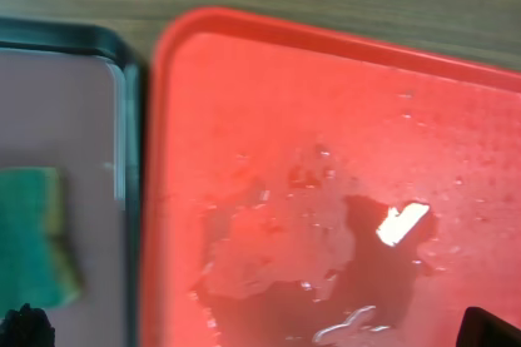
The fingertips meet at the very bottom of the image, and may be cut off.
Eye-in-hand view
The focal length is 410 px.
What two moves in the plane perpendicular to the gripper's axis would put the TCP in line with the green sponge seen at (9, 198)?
You'd move 14.9 cm left and 4.2 cm down.
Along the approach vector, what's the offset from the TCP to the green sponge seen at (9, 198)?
14.6 cm in the pointing direction.
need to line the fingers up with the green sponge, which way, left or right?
Going by the photo, left.
